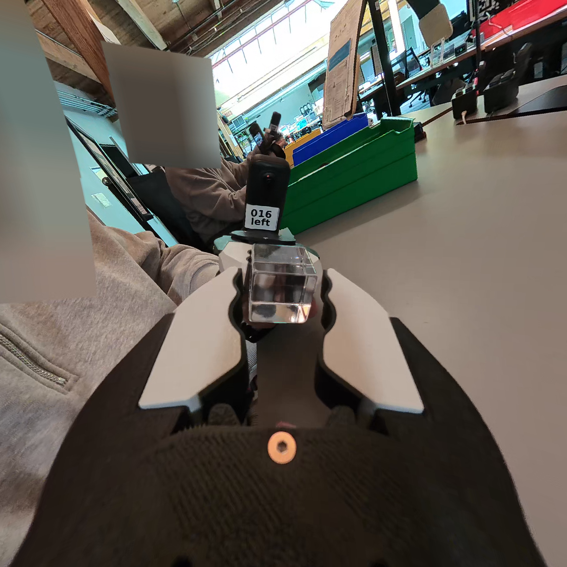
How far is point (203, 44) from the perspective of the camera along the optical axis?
4782 mm

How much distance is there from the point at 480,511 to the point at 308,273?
97mm

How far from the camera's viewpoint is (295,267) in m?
0.13

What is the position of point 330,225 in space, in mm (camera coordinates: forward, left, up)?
(482, -96, 118)

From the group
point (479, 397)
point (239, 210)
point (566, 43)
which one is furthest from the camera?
point (566, 43)

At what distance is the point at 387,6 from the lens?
4.49 meters

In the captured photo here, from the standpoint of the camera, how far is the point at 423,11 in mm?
1960

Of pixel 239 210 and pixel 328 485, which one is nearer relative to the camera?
pixel 328 485

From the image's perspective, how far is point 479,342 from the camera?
6.96 inches

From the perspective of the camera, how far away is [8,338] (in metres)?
0.18

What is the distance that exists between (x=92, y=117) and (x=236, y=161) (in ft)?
11.59

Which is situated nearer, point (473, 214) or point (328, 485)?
point (328, 485)

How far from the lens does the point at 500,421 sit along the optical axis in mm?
139

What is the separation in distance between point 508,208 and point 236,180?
1116mm

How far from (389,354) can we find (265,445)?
0.158ft

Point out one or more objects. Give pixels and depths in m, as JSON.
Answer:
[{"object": "cube", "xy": [280, 291], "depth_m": 0.127}, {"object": "green bin", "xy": [353, 180], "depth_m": 0.451}]

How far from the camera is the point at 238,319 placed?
106 mm

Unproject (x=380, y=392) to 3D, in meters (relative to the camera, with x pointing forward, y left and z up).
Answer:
(0.066, -0.027, -0.030)
